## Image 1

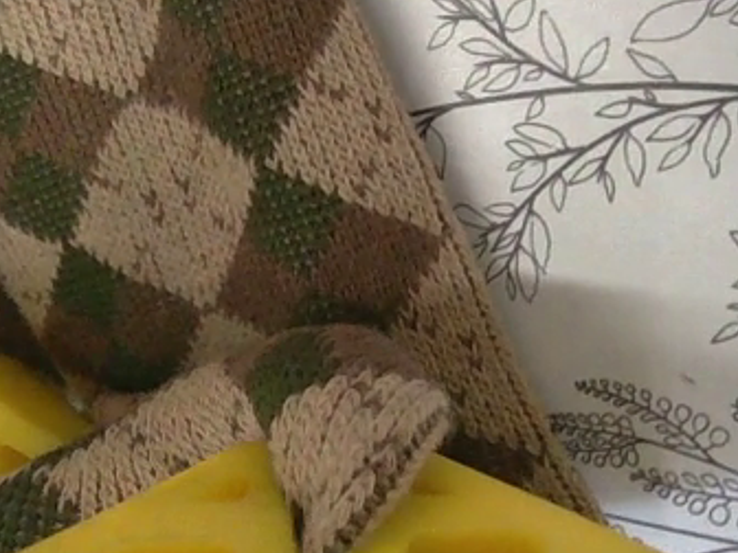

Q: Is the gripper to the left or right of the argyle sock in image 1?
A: right
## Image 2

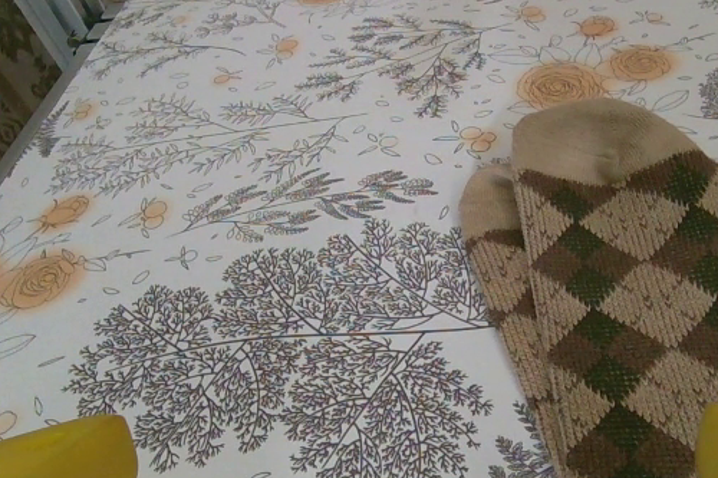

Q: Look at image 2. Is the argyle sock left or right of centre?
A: right
